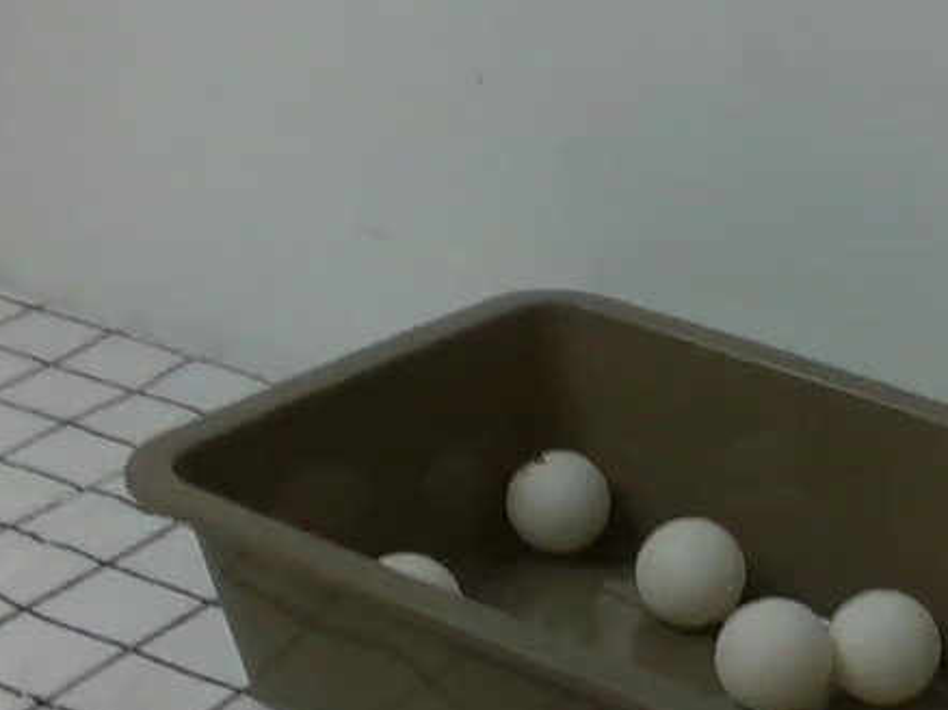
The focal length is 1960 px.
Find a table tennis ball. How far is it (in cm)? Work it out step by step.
Pixel: (884, 630)
Edges: (878, 589), (896, 705)
Span in the image = √((896 - 878)² + (705 - 589)²) = 117 px
Physical span ≈ 4.0 cm
Distance from the camera = focal length × physical span / span in the image = 1960 × 4.0 / 117 = 67.0 cm
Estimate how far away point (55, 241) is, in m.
0.92
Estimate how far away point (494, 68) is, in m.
0.75
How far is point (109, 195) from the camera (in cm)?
89.0
